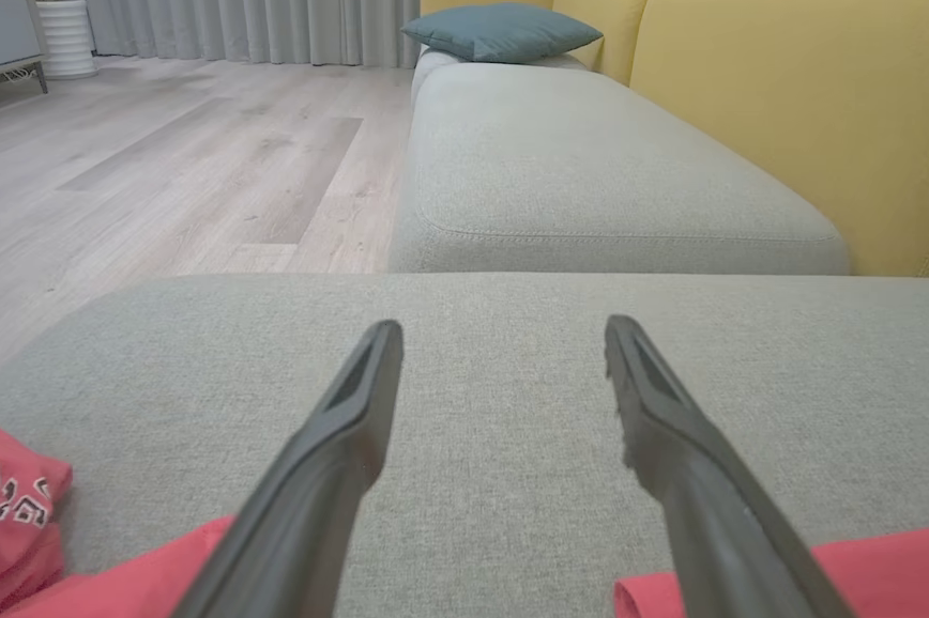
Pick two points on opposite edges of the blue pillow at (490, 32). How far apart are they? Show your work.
Physical size ≈ 64.5 cm
Edges: (404, 32), (600, 32)
Size in pixels = 600 − 404 = 196 px
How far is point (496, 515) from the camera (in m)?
0.219
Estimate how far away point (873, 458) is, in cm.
25.2
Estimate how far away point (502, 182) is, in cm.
63.7
